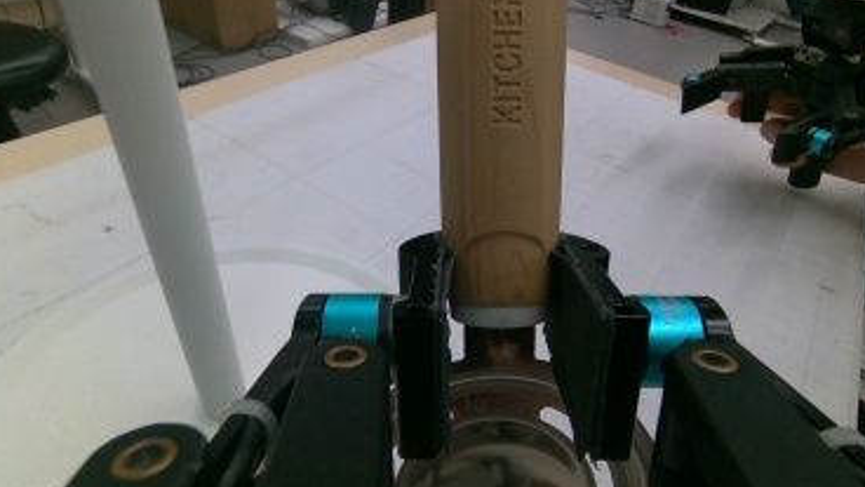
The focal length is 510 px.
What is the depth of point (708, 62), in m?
2.82
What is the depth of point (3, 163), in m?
0.35
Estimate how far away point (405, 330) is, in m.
0.07
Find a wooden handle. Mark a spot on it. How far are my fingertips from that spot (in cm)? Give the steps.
Where the fingertips would meet: at (492, 285), depth ≈ 11.4 cm
Wooden handle: at (501, 5), depth ≈ 8.6 cm
Ahead = object depth - fingertip depth = 8.6 - 11.4 = -2.8 cm
Right of the fingertips ≈ -0.1 cm
Down from the fingertips ≈ -4.9 cm
Distance = √(ahead² + right² + down²) = √((-2.8)² + (-0.1)² + (-4.9)²) = 5.6 cm
